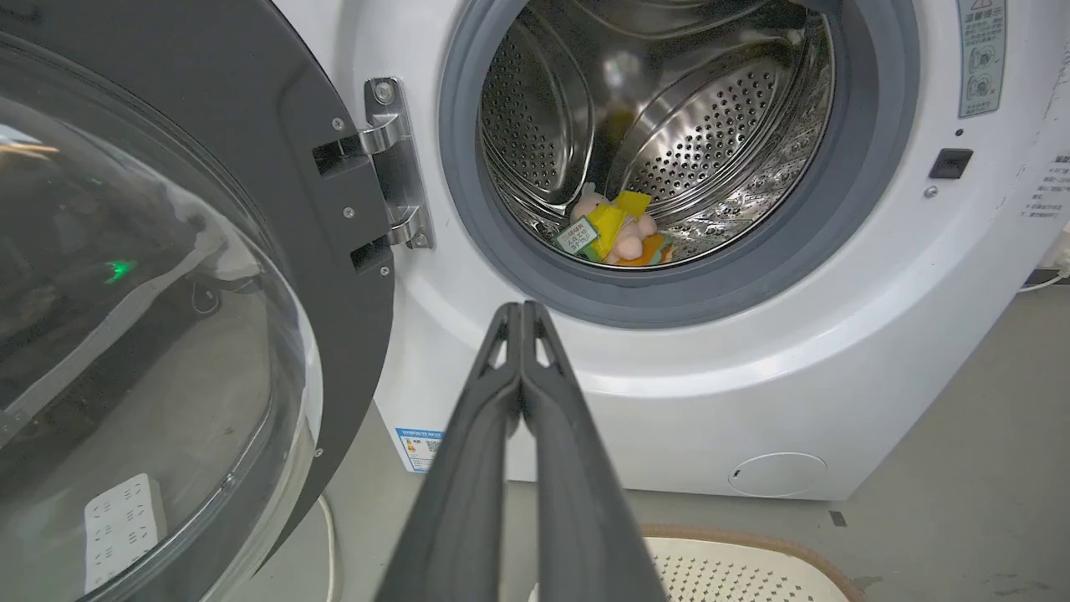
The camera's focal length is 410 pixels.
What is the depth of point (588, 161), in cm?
68.8
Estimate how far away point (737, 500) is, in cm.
55.8
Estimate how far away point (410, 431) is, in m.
0.530
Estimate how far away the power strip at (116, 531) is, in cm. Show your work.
True size ≈ 4.8 cm
Endpoints: (94, 497), (136, 560)
Size in pixels = √((136 - 94)² + (560 - 497)²) = 76 px
Distance = focal length × true size / size in pixels = 410 × 4.8 / 76 = 25.9 cm
